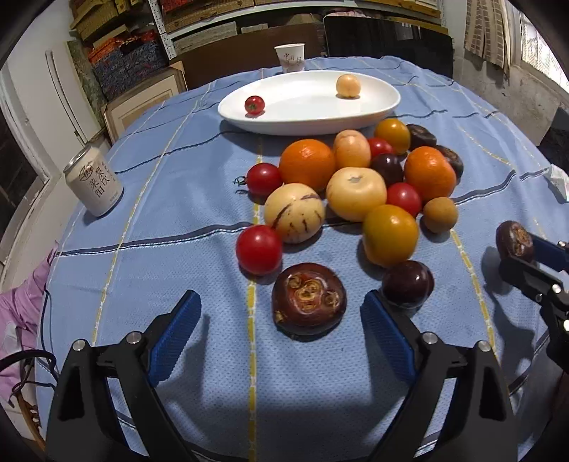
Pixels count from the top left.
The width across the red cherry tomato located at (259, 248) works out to 2.8 cm.
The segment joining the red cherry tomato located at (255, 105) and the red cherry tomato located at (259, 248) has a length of 22.9 cm.
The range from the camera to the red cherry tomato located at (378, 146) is 16.7 cm.
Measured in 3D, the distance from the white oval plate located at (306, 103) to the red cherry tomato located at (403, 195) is 23.5 cm.
